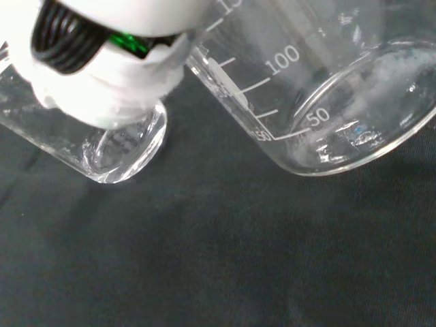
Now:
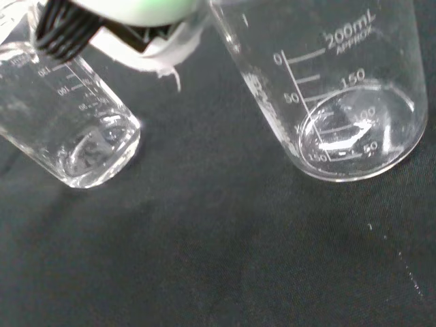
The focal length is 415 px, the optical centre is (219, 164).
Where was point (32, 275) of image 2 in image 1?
[65, 279]
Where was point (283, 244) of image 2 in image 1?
[334, 257]
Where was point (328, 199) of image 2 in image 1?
[384, 203]
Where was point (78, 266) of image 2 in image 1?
[111, 270]
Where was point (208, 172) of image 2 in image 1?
[243, 168]
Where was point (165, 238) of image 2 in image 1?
[200, 243]
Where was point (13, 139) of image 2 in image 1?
[33, 140]
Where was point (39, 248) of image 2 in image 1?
[70, 250]
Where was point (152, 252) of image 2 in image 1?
[188, 259]
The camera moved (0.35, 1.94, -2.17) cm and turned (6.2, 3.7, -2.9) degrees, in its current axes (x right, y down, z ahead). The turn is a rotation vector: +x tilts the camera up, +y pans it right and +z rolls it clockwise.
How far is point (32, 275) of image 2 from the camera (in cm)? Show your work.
Match in image 1: (65, 279)
Lens distortion: small
Without the rotation = (65, 279) rotated by (-6.2, -3.7, 2.9) degrees = (20, 324)
Parallax in y = 324 − 275 = 49 px
Pixels from centre = 324 − 164 = 160 px
Depth = (focal length × move down − pixels from centre × move ahead) ÷ parallax = (415 × 1.94 − 160 × (-2.17)) ÷ 49 = (805.1 − (-347.2)) ÷ 49 = 1152.3 ÷ 49 = 23.5 cm
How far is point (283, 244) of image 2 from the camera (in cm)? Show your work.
Match in image 1: (334, 257)
Lens distortion: small
Without the rotation = (334, 257) rotated by (-6.2, -3.7, 2.9) degrees = (303, 309)
Parallax in y = 309 − 244 = 65 px
Pixels from centre = 309 − 164 = 145 px
Depth = (focal length × move down − pixels from centre × move ahead) ÷ parallax = (415 × 1.94 − 145 × (-2.17)) ÷ 65 = (805.1 − (-314.65)) ÷ 65 = 1119.75 ÷ 65 = 17.2 cm
